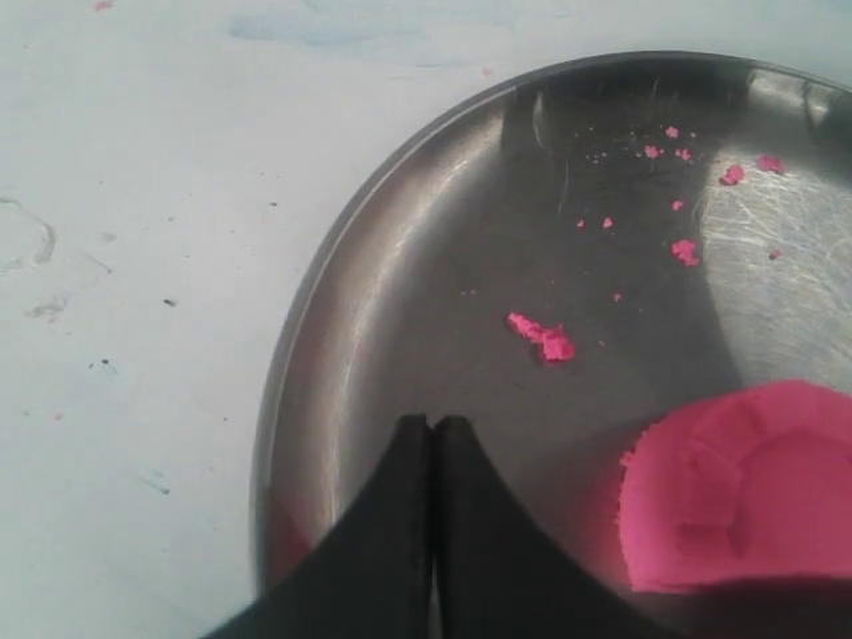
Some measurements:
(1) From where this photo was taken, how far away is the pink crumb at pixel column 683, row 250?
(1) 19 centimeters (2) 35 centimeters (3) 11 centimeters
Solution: 1
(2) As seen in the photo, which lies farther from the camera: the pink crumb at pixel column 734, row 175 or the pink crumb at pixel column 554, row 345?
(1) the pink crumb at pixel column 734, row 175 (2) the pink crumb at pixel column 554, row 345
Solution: 1
